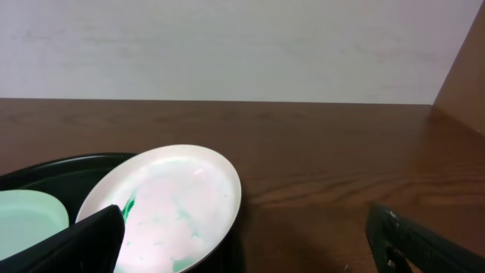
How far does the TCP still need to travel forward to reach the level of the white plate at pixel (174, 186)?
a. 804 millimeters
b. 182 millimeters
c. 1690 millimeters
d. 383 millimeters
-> b
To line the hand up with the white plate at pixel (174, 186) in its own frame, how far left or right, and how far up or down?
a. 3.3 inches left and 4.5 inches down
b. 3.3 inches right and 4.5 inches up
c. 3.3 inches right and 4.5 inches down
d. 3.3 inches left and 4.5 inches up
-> a
